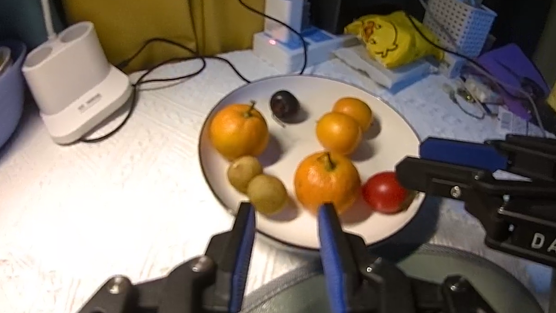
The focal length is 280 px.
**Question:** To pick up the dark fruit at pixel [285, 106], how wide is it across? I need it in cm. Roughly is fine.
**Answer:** Something like 3cm.

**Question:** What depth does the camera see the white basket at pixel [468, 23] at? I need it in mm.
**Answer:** It's roughly 338mm from the lens.

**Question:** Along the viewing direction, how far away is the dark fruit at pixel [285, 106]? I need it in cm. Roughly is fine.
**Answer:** It's roughly 24cm from the lens.

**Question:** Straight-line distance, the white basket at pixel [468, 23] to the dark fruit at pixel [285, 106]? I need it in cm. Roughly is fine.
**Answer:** Roughly 34cm.

